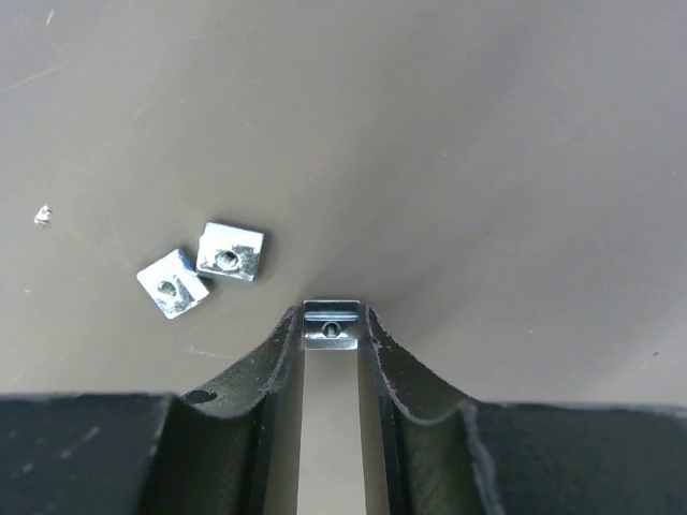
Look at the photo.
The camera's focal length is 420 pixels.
The distance between the lens and the point at 332,428 is 168 millimetres.
The front-to-back separation from the point at 568,420 back to the point at 1,266 is 108 millimetres.
A string stretched from the point at 568,420 to the point at 1,266 would measure 172 millimetres.
